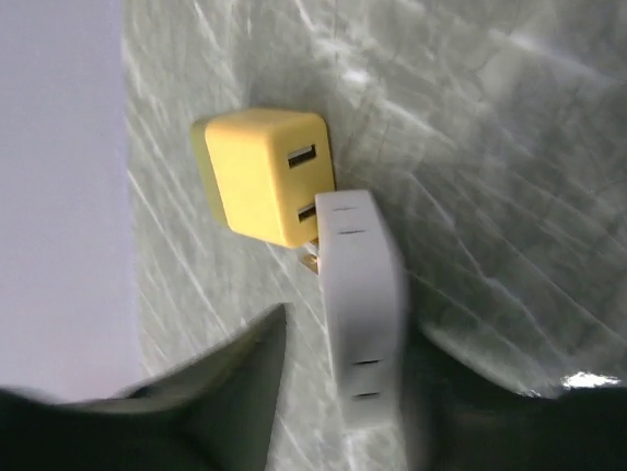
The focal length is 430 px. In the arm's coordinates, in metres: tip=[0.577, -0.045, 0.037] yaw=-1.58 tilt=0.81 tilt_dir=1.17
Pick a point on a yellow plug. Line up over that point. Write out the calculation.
Yellow plug: at (264, 176)
Spot straight below the gripper: (373, 291)
Offset right in the image ≈ -0.020 m
Offset up in the image ≈ 0.048 m
Image right, in the arm's axes = (cos(yaw), sin(yaw)) = (cos(-1.58), sin(-1.58)) = (-0.009, -1.000)
Image up, in the arm's axes = (-sin(yaw), cos(yaw)) = (1.000, -0.009)
Move = offset right × image right + offset up × image up = -0.020 × (-0.009, -1.000) + 0.048 × (1.000, -0.009) = (0.048, 0.020) m
Goal = tip + move = (0.577, -0.045) + (0.048, 0.020) = (0.625, -0.025) m
Length of the move = √(0.048² + 0.020²) = 0.052 m
Lined up already (within 0.02 m)? 0.052 ≥ 0.02, so no
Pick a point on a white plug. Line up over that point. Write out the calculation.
White plug: at (362, 297)
Spot straight below the gripper: (373, 291)
Offset right in the image ≈ 0.025 m (measured in the arm's xy plane; from this camera angle, the point appears left of the landing spot)
Offset up in the image ≈ 0.030 m
Image right, in the arm's axes = (cos(yaw), sin(yaw)) = (cos(-1.58), sin(-1.58)) = (-0.009, -1.000)
Image up, in the arm's axes = (-sin(yaw), cos(yaw)) = (1.000, -0.009)
Move = offset right × image right + offset up × image up = 0.025 × (-0.009, -1.000) + 0.030 × (1.000, -0.009) = (0.030, -0.025) m
Goal = tip + move = (0.577, -0.045) + (0.030, -0.025) = (0.607, -0.070) m
Length of the move = √(0.030² + (-0.025)²) = 0.039 m
Lined up already (within 0.02 m)? 0.039 ≥ 0.02, so no
